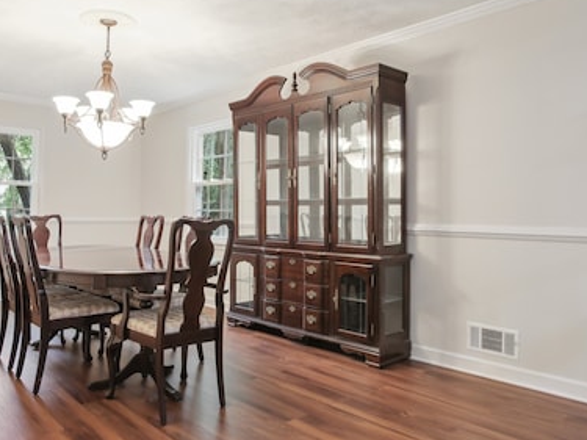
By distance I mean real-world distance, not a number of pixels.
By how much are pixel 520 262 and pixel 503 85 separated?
112 centimetres

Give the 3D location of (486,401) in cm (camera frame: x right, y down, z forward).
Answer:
(107, 102, 287)

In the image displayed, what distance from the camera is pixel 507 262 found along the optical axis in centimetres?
327

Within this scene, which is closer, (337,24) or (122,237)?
(337,24)

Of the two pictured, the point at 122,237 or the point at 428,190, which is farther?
the point at 122,237

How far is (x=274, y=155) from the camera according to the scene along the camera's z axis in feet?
14.0

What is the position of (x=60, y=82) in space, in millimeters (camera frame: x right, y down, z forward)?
(-2445, -1440, 5217)

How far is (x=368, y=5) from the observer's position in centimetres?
340

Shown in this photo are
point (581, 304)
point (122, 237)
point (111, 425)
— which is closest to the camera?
point (111, 425)

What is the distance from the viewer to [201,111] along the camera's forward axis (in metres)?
5.90

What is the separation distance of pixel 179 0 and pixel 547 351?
3136 millimetres

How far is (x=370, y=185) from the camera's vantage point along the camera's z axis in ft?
11.8

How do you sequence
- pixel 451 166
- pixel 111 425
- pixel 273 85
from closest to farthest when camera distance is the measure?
pixel 111 425, pixel 451 166, pixel 273 85

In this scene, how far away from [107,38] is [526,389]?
151 inches

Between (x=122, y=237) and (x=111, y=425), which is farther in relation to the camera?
(x=122, y=237)

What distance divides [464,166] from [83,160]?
485cm

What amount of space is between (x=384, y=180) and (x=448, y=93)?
29.0 inches

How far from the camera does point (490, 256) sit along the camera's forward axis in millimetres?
3357

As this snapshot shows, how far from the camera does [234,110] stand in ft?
15.4

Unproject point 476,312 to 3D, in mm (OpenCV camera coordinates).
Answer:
(1207, 614, 3408)

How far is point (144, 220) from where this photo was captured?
15.7 feet

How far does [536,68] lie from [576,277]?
128cm

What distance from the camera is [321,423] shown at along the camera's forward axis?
249 centimetres
